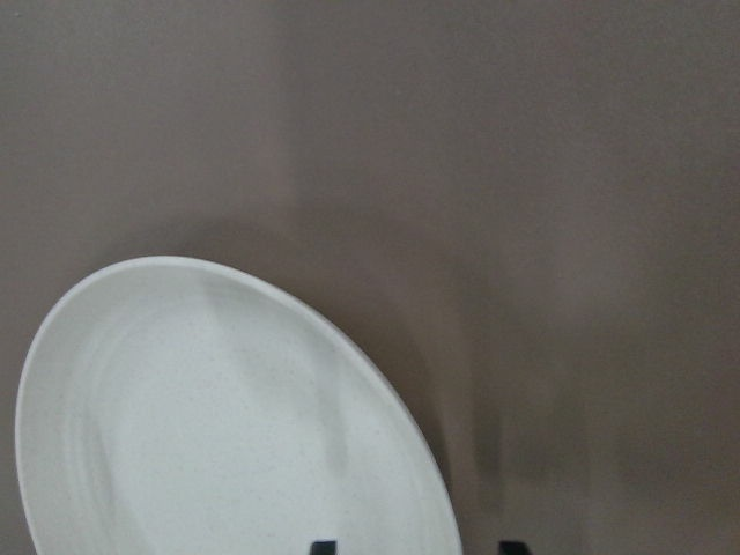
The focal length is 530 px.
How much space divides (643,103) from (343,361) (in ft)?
0.381

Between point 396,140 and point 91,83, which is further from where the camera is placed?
point 91,83

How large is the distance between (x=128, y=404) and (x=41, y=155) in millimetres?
117

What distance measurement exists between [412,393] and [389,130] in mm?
87

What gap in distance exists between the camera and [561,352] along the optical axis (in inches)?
6.24

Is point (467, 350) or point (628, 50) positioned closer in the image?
point (628, 50)

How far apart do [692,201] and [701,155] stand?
12mm

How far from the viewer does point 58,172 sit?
9.23 inches

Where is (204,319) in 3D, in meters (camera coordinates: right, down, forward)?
(-0.064, 0.017, 0.204)

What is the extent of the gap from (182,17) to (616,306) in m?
0.178

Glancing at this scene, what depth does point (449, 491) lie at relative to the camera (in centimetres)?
17.9

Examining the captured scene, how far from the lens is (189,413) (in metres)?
0.219

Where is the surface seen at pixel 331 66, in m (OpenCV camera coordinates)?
(-0.013, -0.068, 0.175)

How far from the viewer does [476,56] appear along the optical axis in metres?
0.155

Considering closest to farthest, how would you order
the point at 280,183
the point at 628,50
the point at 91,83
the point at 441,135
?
the point at 628,50, the point at 441,135, the point at 280,183, the point at 91,83

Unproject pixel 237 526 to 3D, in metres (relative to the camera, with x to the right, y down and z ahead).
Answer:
(-0.054, 0.102, 0.217)

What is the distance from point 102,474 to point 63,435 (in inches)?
0.98

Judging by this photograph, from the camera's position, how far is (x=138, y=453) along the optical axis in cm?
23.4

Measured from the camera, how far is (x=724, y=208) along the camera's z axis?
13.7 centimetres

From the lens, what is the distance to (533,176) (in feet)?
0.506

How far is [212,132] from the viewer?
0.648 feet

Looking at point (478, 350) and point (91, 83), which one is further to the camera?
point (91, 83)

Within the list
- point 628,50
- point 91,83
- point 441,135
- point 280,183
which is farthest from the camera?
point 91,83
